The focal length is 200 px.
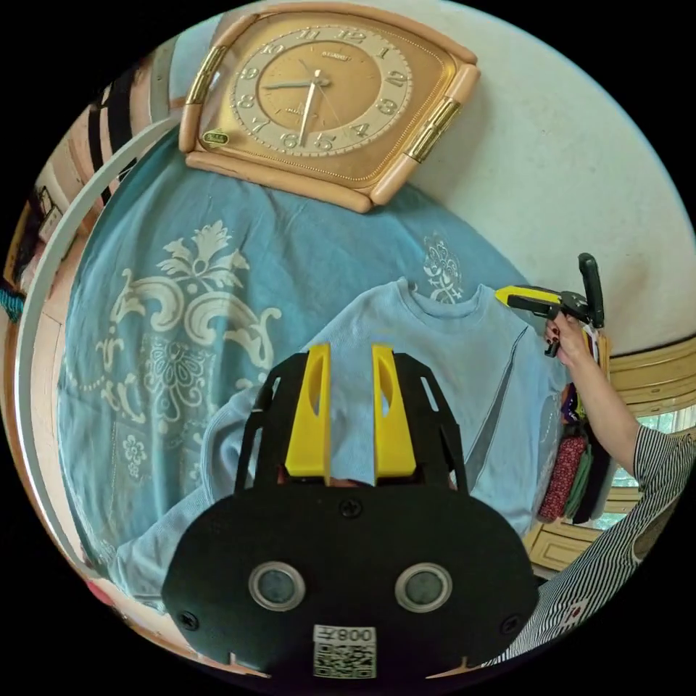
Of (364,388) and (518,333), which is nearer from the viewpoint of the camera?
(364,388)

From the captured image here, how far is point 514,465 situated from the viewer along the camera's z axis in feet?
1.561

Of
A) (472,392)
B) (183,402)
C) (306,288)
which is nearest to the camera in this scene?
(183,402)

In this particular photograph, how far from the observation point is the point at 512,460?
470mm

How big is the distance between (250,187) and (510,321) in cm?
72.9

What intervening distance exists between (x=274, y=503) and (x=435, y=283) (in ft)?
1.486

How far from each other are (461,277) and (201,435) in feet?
1.977

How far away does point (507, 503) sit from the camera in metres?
0.458

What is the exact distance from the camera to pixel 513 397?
478mm

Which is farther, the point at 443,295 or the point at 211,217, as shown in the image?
the point at 443,295

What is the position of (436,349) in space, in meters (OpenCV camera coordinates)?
(0.163, -0.012, 0.372)

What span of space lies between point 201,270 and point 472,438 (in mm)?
611

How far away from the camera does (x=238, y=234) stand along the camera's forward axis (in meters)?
0.258

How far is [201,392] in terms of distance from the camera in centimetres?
22.5

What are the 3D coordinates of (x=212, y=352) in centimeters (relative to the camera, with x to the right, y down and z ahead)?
(-18.5, -0.3, 23.4)

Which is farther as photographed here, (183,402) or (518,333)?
(518,333)

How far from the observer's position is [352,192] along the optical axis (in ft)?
1.008

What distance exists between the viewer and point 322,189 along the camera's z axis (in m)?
0.296

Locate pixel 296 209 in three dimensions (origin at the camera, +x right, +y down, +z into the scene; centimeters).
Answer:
(-9.8, -26.0, 30.1)

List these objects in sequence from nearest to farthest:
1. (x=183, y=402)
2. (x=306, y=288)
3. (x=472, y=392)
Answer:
(x=183, y=402) < (x=306, y=288) < (x=472, y=392)

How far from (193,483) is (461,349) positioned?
53.6 centimetres

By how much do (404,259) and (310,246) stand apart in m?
0.188

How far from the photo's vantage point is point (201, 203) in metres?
0.233
